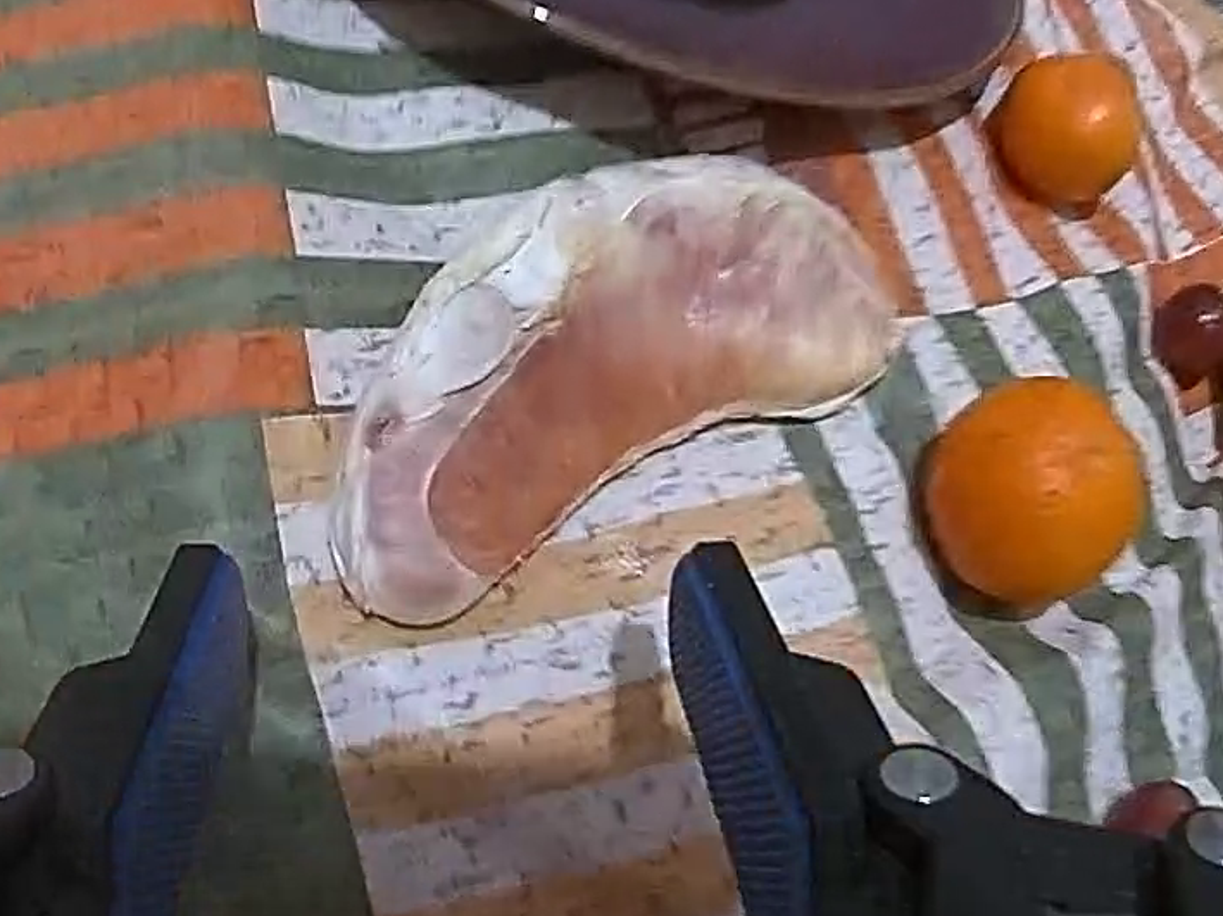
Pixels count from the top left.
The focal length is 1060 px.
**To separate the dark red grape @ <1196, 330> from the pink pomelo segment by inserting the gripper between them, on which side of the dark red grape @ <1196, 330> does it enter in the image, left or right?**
Left

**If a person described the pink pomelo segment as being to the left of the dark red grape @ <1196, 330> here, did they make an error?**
No

